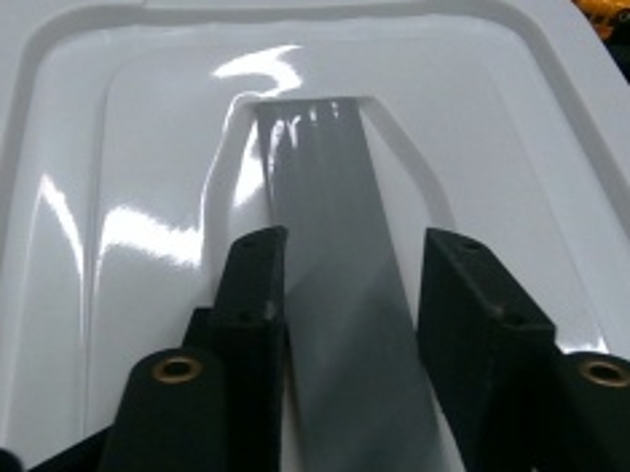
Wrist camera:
### How far is the handle near column 339, row 266 from where the picture was taken?
1. 0.333 meters 2. 0.201 meters 3. 0.073 meters 4. 0.121 meters
4. 0.121 meters

### In the actual world, the handle near column 339, row 266 is how far from the surface at column 71, row 186?
1. 0.066 meters 2. 0.035 meters
1. 0.066 meters

### Would the surface at column 71, row 186 be farther from the viewpoint than the surface at column 505, row 28?
1. Yes 2. No
2. No

